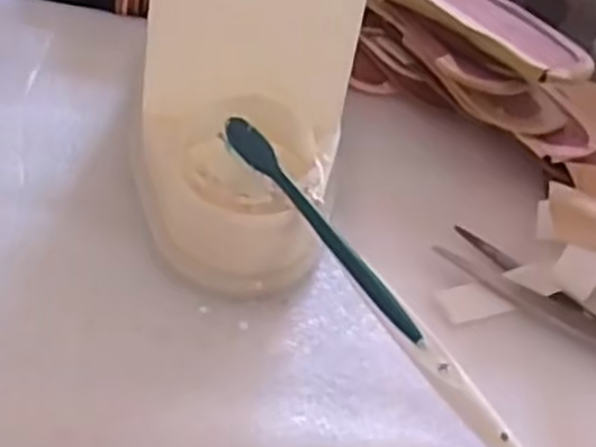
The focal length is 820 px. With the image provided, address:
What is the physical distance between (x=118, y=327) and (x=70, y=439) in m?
0.06

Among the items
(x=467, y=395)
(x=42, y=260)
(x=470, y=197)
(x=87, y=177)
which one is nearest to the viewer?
(x=467, y=395)

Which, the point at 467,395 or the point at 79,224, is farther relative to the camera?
the point at 79,224

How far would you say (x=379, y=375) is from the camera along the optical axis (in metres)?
0.35

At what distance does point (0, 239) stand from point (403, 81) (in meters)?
0.26

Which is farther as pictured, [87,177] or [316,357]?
[87,177]

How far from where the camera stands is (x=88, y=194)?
39.1cm

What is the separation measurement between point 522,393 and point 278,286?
4.40 inches

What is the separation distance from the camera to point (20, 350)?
328 millimetres

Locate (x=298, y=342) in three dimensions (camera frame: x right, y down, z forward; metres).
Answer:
(0.000, 0.051, 0.355)

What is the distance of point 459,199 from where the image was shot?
17.96 inches

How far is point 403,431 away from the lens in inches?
13.04

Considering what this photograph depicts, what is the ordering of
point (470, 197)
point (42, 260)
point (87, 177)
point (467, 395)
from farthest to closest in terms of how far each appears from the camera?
point (470, 197), point (87, 177), point (42, 260), point (467, 395)

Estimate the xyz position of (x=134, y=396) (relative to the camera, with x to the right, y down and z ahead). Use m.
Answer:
(-0.065, 0.069, 0.327)

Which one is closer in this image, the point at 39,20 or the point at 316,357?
the point at 316,357

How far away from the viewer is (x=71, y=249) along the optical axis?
36.8 cm

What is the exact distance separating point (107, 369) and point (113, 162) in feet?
0.39

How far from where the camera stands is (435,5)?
18.16 inches

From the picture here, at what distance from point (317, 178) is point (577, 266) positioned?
0.12 m

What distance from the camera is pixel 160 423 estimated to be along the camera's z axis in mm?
320

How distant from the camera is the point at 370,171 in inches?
18.36

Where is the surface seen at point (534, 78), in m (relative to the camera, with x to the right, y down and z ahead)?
(0.119, -0.073, 0.420)

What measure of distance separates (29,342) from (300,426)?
4.50 inches
